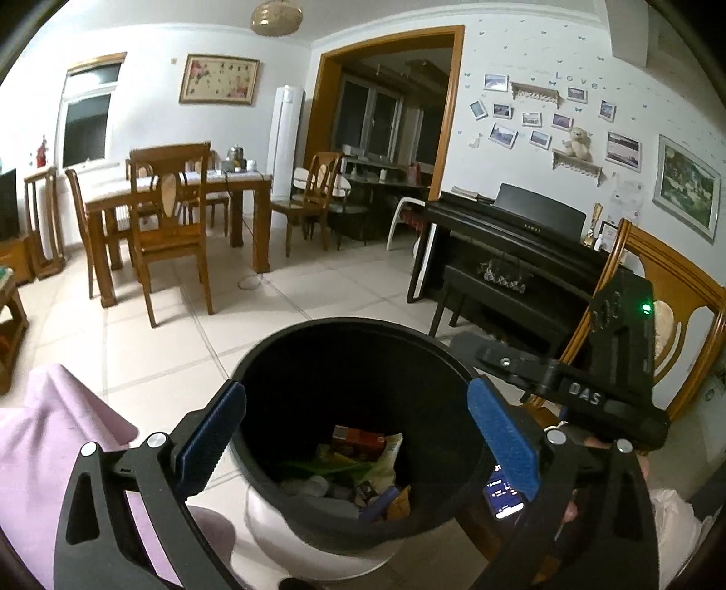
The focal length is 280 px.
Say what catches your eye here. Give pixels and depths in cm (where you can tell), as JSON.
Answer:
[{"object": "wooden chair", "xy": [672, 296]}, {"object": "pink cloth", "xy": [55, 431]}, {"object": "black piano", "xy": [522, 239], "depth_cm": 132.2}, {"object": "black round trash bin", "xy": [354, 331], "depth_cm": 37.8}, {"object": "orange carton", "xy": [359, 440]}]

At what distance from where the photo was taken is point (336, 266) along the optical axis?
8.283 feet

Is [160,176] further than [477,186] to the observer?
No

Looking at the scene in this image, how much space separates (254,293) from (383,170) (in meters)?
2.87

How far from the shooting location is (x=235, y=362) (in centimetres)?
126.2

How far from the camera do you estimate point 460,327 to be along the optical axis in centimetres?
187.5

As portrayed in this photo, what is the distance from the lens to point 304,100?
308.1cm

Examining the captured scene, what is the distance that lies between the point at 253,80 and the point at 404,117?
2869 mm

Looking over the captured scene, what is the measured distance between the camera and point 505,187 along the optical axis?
60.94 inches

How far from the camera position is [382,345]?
1.279 ft

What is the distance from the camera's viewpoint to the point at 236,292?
1854 millimetres

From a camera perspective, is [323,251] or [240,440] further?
[323,251]

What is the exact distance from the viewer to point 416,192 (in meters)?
3.88

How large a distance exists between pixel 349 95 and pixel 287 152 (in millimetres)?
1612

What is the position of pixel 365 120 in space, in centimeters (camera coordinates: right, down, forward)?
(13.5, -305.1, 395.8)

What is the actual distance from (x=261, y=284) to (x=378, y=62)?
330.4cm

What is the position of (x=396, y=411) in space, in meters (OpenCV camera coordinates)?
(0.062, 0.169, 0.418)

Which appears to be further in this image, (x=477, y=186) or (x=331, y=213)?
(x=331, y=213)
